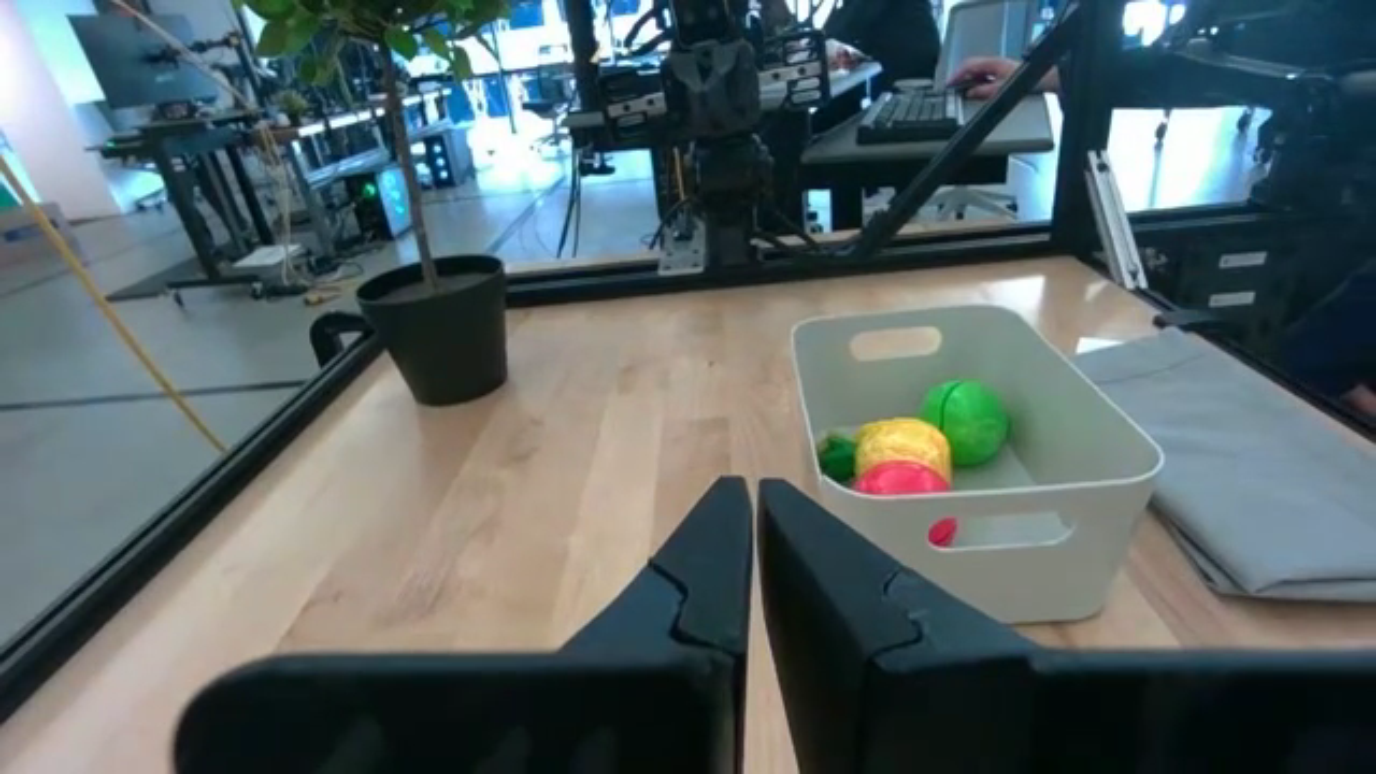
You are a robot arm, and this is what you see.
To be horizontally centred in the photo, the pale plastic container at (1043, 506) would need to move left.
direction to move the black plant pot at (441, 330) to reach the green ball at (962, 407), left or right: right
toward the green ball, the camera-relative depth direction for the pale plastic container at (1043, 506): farther
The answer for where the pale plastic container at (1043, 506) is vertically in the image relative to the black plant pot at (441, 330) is down.
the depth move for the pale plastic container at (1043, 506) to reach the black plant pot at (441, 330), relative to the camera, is farther
